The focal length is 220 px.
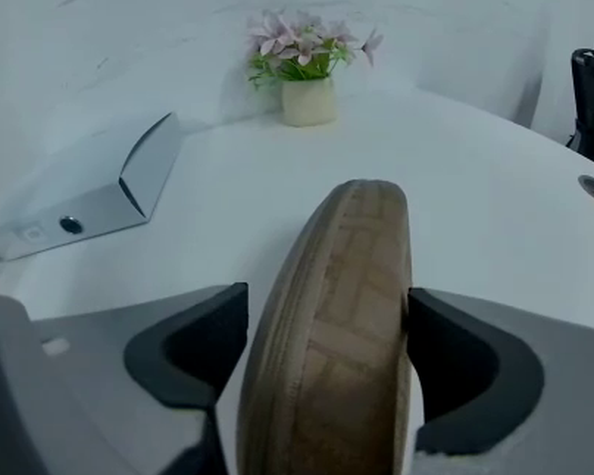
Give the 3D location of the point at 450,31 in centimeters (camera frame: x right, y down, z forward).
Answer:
(41.2, -54.0, 34.7)

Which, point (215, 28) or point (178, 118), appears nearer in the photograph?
point (215, 28)

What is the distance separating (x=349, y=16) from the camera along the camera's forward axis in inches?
11.71

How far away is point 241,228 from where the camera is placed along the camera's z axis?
8.28 inches

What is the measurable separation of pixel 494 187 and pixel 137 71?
0.57 metres

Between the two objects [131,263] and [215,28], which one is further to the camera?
[215,28]

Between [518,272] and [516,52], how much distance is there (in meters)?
1.05

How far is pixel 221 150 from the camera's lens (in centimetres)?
32.2

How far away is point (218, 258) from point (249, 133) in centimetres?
25.4

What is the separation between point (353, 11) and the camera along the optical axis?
0.950 feet

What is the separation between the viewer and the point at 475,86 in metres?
0.50

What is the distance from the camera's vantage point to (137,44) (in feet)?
0.81

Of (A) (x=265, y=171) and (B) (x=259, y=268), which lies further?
(A) (x=265, y=171)

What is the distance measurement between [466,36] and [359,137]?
583 mm

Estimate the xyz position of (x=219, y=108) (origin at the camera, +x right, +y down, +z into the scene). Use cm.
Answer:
(-15.6, -24.0, 37.4)

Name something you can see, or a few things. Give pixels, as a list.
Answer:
- case [334,371]

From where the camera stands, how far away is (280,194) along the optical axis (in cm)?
23.5

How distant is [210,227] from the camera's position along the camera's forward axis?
0.711ft
